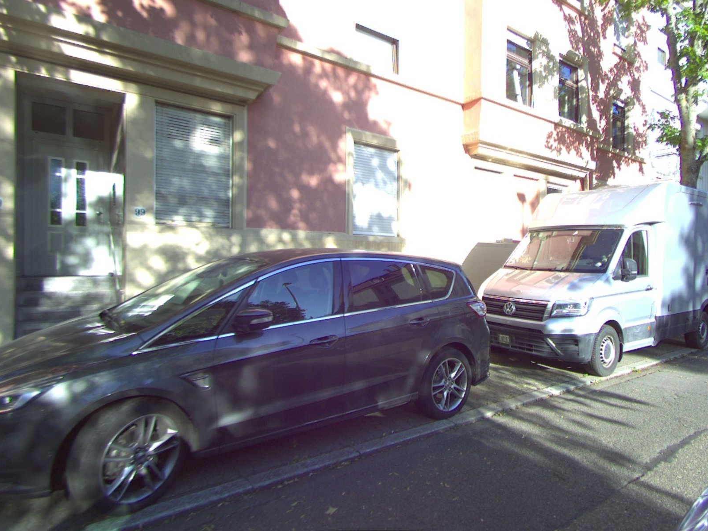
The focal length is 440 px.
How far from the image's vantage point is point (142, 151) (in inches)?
251

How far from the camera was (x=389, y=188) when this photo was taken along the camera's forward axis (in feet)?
29.4

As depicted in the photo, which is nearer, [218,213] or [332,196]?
[218,213]

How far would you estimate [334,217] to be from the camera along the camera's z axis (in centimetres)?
813

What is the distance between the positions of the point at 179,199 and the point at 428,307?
4430 millimetres

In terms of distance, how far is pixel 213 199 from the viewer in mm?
7042

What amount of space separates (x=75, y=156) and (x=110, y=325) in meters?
5.82

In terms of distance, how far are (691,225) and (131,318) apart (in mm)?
8445

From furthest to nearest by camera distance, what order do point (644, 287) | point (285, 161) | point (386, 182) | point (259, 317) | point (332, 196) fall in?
1. point (386, 182)
2. point (332, 196)
3. point (285, 161)
4. point (644, 287)
5. point (259, 317)

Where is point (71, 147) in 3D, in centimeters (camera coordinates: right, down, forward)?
(-476, -192, 764)

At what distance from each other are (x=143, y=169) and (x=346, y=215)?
11.3 feet

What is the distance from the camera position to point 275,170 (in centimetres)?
747

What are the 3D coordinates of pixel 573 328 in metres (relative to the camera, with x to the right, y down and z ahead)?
(2.89, 0.79, 5.66)

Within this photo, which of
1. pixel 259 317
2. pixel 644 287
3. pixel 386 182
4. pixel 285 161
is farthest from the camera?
pixel 386 182

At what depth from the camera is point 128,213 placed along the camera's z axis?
248 inches

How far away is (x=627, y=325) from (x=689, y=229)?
2.54 metres

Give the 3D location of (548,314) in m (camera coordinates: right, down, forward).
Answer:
(2.60, 0.63, 5.77)

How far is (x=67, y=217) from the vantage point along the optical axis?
7.64 metres

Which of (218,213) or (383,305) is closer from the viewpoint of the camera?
(383,305)

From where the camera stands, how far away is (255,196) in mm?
7286

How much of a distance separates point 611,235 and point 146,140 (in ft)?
25.1

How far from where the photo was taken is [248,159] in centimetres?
719

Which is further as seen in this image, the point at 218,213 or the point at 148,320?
the point at 218,213
